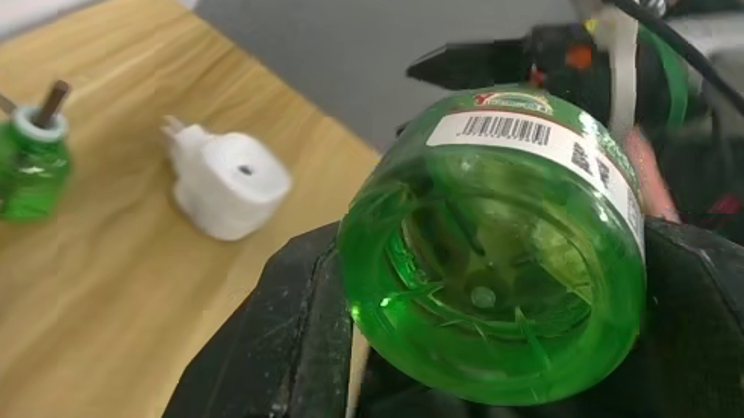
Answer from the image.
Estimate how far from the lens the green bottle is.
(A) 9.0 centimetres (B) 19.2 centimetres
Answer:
(A) 9.0 centimetres
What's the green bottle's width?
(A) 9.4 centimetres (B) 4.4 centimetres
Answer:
(B) 4.4 centimetres
